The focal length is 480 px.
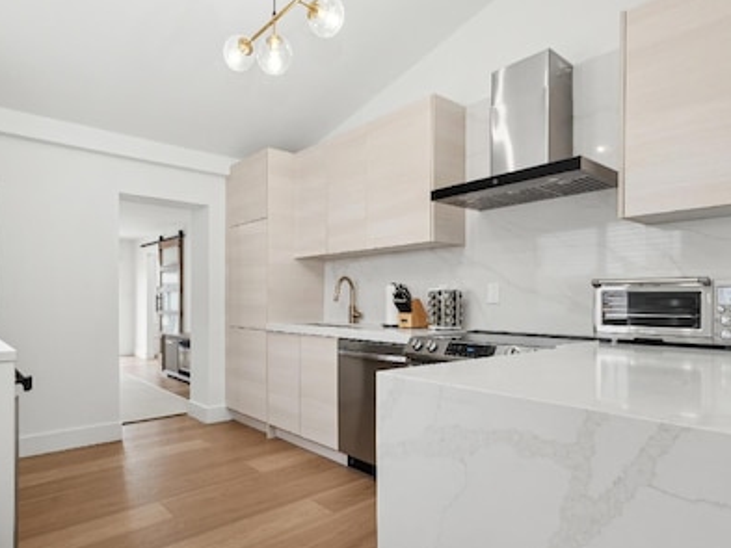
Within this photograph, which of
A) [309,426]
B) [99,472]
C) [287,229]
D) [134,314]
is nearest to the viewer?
[99,472]

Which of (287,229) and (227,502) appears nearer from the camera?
(227,502)

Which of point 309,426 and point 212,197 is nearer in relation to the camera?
point 309,426

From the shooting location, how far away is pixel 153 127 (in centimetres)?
349

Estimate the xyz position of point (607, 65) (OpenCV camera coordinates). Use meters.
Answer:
(1.19, -1.05, 2.74)

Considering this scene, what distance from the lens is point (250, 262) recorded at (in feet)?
12.7

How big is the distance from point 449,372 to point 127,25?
9.06 feet

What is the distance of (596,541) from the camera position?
831 mm

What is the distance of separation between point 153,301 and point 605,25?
750 centimetres

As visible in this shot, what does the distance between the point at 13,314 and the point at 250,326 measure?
171 cm

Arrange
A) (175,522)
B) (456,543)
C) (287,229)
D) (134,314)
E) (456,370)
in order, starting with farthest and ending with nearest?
(134,314) → (287,229) → (175,522) → (456,370) → (456,543)

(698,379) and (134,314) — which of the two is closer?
(698,379)

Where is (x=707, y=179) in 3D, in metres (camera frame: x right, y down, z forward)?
(1.24, -0.34, 2.04)

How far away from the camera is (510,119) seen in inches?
107

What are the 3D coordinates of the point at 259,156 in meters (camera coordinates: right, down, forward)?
(-0.89, -0.94, 3.84)

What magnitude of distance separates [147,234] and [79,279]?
5.28 metres

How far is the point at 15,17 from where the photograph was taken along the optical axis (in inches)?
94.6

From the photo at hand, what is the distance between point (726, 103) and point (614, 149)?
650mm

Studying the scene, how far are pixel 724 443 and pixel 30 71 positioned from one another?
3.56 meters

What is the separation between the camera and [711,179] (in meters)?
2.03

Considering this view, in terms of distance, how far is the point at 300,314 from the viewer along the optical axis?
3.88 meters

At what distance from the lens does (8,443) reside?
0.92 m

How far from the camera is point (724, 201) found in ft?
6.59
